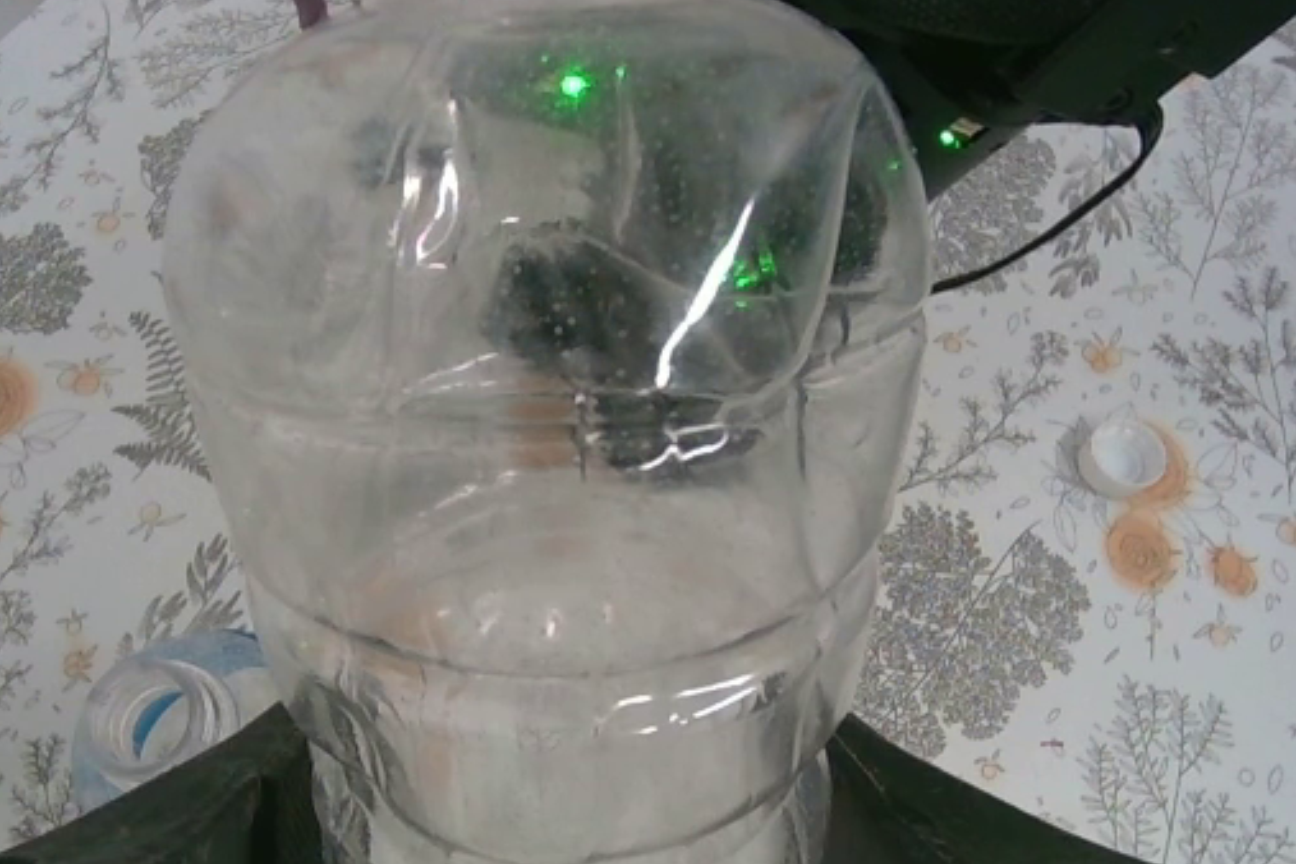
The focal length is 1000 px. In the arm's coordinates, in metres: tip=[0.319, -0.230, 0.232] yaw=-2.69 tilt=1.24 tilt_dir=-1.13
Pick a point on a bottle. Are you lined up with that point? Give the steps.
Bottle: at (180, 696)
Where the gripper would land if lowered straight down: (561, 837)
Gap right in the picture ~ -0.086 m
Gap up in the picture ~ 0.015 m
Picture right, in the arm's axes = (cos(yaw), sin(yaw)) = (cos(-2.69), sin(-2.69)) = (-0.900, -0.436)
Picture up, in the arm's axes = (-sin(yaw), cos(yaw)) = (0.436, -0.900)
Move = gap right * picture right + gap up * picture up = -0.086 * (-0.900, -0.436) + 0.015 * (0.436, -0.900) = (0.084, 0.024) m
Target = tip + move = (0.319, -0.230) + (0.084, 0.024) = (0.403, -0.206) m
Distance to move = sqrt(0.084**2 + 0.024**2) = 0.087 m
Lined up (within 0.02 m)? 0.087 >= 0.02, so no
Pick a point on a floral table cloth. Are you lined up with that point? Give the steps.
Floral table cloth: at (1151, 671)
Where the gripper would land if lowered straight down: (561, 837)
Gap right in the picture ~ 0.232 m
Gap up in the picture ~ 0.063 m
Picture right, in the arm's axes = (cos(yaw), sin(yaw)) = (cos(-2.69), sin(-2.69)) = (-0.900, -0.436)
Picture up, in the arm's axes = (-sin(yaw), cos(yaw)) = (0.436, -0.900)
Move = gap right * picture right + gap up * picture up = 0.232 * (-0.900, -0.436) + 0.063 * (0.436, -0.900) = (-0.181, -0.158) m
Target = tip + move = (0.319, -0.230) + (-0.181, -0.158) = (0.138, -0.388) m
Distance to move = sqrt((-0.181)**2 + (-0.158)**2) = 0.240 m
Lined up (within 0.02 m)? 0.240 >= 0.02, so no
